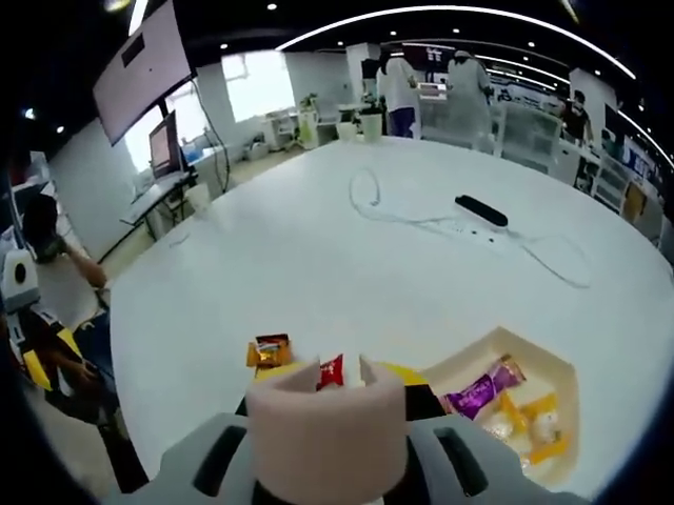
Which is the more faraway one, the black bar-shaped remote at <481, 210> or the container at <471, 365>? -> Farther: the black bar-shaped remote
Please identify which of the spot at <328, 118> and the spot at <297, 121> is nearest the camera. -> The spot at <328, 118> sits closer.
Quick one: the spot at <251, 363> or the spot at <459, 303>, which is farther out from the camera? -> The spot at <459, 303> sits farther back.
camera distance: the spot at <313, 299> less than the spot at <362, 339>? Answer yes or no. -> no
